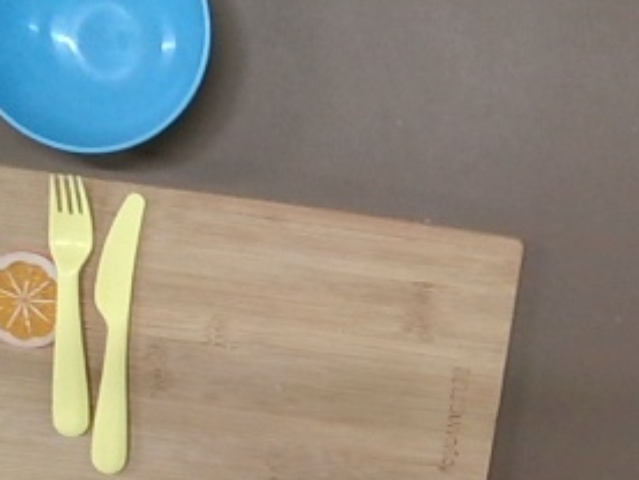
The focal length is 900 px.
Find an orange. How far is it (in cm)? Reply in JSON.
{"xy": [19, 285], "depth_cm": 53.4}
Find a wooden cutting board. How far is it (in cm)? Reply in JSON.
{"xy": [317, 349], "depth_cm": 55.0}
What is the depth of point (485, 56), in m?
0.536
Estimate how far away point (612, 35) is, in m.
0.537
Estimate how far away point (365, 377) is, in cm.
55.5
